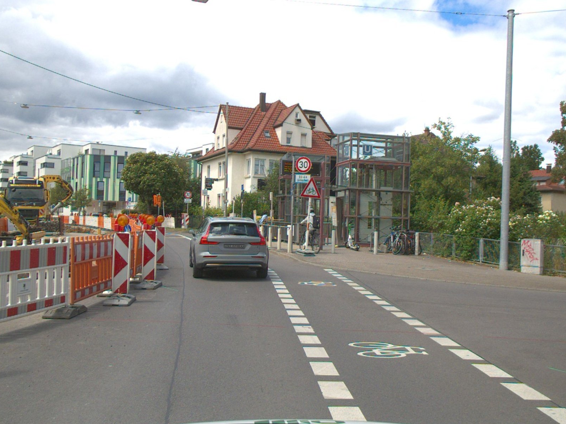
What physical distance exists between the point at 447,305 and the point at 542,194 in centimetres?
7609

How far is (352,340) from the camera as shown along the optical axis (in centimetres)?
714

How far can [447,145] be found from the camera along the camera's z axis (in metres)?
40.4

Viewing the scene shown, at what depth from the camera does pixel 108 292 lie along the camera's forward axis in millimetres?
10387

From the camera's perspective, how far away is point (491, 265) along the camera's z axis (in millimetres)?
20490

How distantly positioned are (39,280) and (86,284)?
442cm

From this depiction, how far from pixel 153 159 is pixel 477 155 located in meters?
30.8

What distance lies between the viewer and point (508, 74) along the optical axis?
19808 mm

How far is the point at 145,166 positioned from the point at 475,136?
101 ft

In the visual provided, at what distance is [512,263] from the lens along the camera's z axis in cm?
2026

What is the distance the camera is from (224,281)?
44.4ft

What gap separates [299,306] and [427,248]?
17602mm

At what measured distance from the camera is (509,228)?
64.3 ft

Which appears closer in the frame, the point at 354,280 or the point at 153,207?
the point at 354,280

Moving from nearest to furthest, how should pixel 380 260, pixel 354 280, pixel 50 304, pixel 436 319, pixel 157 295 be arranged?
pixel 50 304, pixel 436 319, pixel 157 295, pixel 354 280, pixel 380 260

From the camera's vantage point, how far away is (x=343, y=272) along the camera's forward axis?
1622cm

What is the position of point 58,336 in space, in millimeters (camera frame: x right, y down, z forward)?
(-2881, 1520, 7268)

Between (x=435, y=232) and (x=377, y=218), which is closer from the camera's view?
(x=435, y=232)

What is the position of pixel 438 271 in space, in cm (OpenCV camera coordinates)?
(468, 172, 1739)

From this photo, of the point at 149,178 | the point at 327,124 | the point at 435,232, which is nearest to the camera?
the point at 435,232

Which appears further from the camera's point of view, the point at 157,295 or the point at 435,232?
the point at 435,232

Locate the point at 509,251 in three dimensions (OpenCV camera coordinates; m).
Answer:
(7.69, 1.26, 19.59)

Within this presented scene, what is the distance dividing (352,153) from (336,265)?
8834 millimetres
